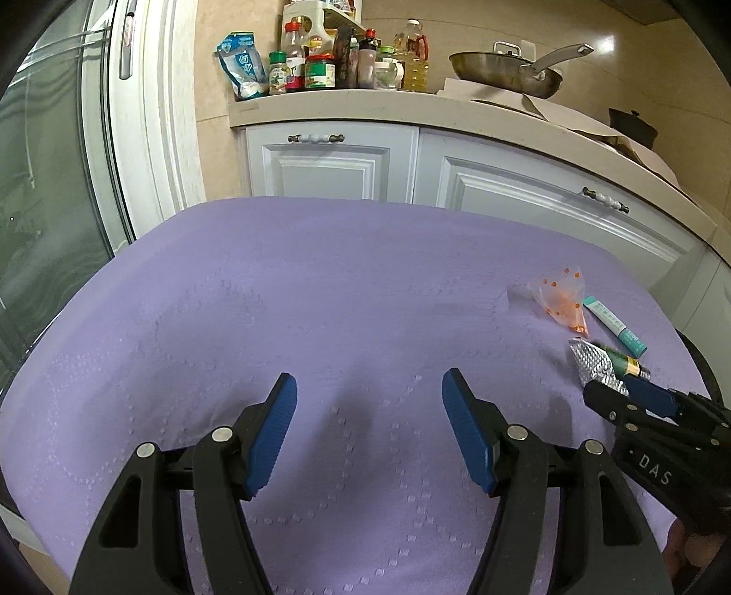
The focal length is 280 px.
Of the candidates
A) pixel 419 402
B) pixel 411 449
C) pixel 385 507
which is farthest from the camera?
pixel 419 402

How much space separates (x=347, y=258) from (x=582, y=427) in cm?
24.5

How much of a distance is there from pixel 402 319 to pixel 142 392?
0.647 feet

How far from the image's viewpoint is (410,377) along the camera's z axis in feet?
0.550

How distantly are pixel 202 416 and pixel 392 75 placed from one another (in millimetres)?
695

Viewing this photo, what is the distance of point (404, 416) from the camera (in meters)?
0.146

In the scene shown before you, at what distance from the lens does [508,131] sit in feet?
1.251

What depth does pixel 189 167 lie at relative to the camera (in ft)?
1.422

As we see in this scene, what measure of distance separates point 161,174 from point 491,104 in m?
0.627

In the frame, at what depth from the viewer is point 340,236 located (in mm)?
307

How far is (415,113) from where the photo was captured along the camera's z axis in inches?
16.34

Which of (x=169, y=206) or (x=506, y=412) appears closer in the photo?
(x=506, y=412)

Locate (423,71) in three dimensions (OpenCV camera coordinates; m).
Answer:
(0.161, -0.643, 0.602)

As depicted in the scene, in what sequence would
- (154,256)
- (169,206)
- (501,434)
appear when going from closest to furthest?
(501,434)
(154,256)
(169,206)

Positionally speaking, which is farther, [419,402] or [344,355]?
[344,355]

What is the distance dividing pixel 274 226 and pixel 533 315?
29.8 cm

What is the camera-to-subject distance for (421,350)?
0.605 feet

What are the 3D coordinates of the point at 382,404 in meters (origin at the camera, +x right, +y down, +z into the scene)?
(0.009, 0.060, 0.152)

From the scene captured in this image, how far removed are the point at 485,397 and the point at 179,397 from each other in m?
0.192

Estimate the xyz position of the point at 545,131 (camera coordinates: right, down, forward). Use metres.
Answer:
(0.308, -0.290, 0.354)

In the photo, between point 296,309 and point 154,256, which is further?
point 154,256

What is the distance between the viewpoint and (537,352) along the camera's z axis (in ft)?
0.597

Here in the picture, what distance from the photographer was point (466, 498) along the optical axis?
0.351 ft
